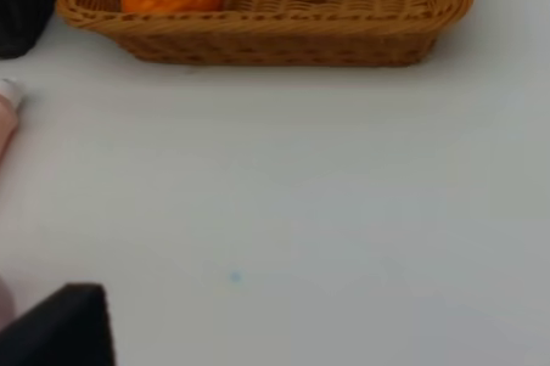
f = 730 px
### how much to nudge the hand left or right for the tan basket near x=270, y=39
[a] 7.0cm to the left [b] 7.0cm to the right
a

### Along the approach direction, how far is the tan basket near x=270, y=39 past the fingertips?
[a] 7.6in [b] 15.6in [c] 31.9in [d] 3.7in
b

